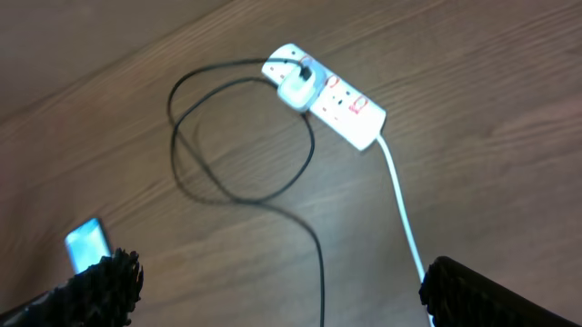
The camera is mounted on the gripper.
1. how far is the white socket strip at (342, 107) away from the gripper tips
Around 365 mm
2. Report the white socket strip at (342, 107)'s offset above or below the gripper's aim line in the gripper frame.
36 mm down
